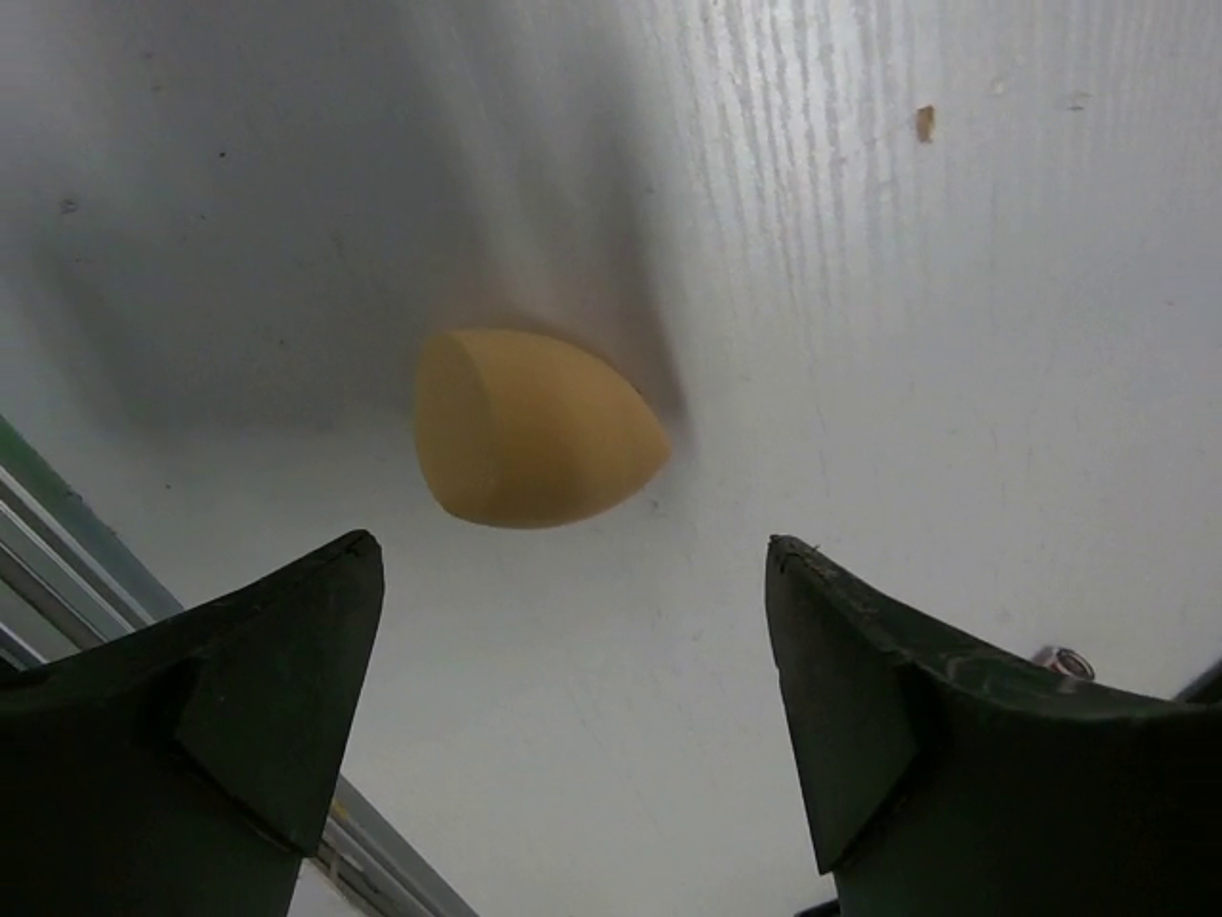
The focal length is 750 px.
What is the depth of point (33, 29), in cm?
12.4
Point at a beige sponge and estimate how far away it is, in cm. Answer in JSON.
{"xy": [537, 438], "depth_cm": 13.9}
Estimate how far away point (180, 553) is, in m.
0.19
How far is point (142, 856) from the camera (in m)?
0.07
